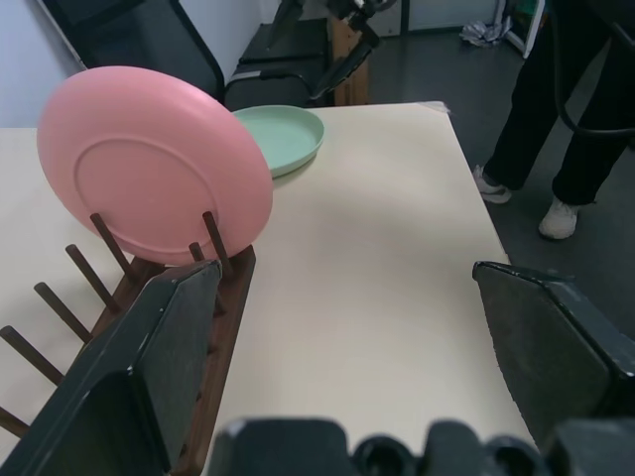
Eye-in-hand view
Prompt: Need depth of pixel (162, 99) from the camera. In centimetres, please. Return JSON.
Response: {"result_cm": 24}

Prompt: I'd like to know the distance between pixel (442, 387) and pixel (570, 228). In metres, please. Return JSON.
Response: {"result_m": 1.32}

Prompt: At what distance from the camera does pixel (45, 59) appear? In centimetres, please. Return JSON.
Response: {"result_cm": 78}

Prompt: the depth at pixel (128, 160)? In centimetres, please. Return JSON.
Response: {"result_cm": 27}

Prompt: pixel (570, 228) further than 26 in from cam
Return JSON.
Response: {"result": true}

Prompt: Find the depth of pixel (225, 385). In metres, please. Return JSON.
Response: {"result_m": 0.28}

